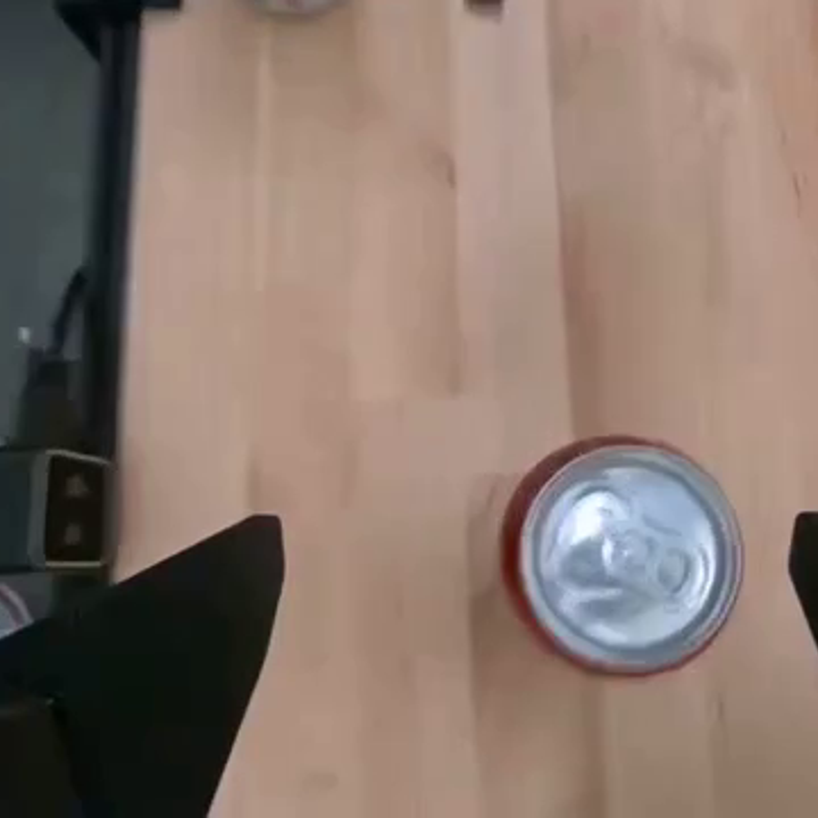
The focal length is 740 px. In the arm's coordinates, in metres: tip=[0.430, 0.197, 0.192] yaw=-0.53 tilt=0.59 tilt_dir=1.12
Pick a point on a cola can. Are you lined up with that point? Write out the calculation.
Cola can: at (621, 526)
Where the gripper would land: (534, 556)
Error right in the picture ≈ 0.022 m
Error up in the picture ≈ 0.007 m
Picture right, in the arm's axes = (cos(yaw), sin(yaw)) = (cos(-0.53), sin(-0.53)) = (0.863, -0.506)
Picture up, in the arm's axes = (-sin(yaw), cos(yaw)) = (0.506, 0.863)
Move = error right × picture right + error up × picture up = 0.022 × (0.863, -0.506) + 0.007 × (0.506, 0.863) = (0.023, -0.005) m
Target = tip + move = (0.430, 0.197) + (0.023, -0.005) = (0.453, 0.192) m
Distance to move = √(0.023² + (-0.005)²) = 0.024 m
Lined up (within 0.02 m)? 0.024 ≥ 0.02, so no
